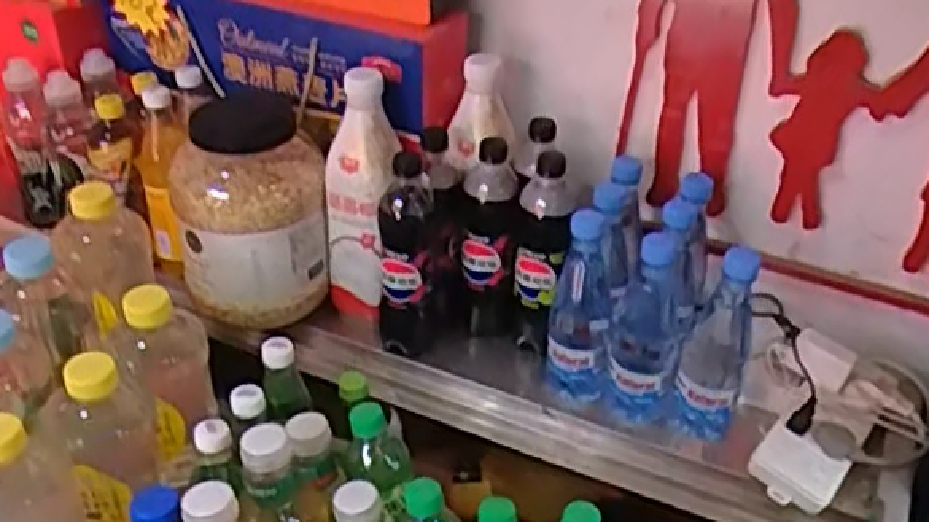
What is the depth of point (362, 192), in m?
1.007
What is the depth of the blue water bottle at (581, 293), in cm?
100.3
